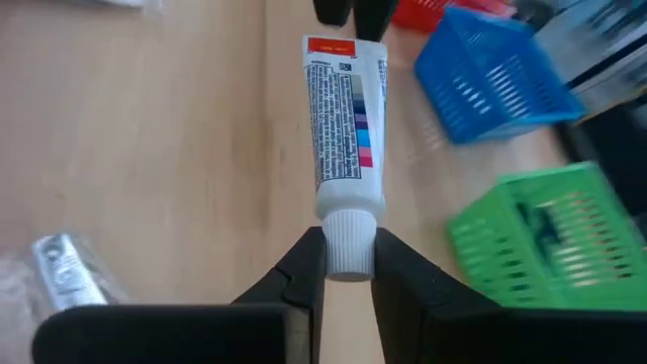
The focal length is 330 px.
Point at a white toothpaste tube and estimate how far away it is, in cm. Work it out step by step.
Location: (344, 120)
Endpoints: (315, 158), (384, 158)
Span in the image = 384 - 315 = 69 px
True span ≈ 2.2 cm
Distance from the camera = focal length · true span / span in the image = 330 · 2.2 / 69 = 10.5 cm
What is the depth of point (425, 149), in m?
0.267
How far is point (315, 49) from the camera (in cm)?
13.7
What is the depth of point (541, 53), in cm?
34.1
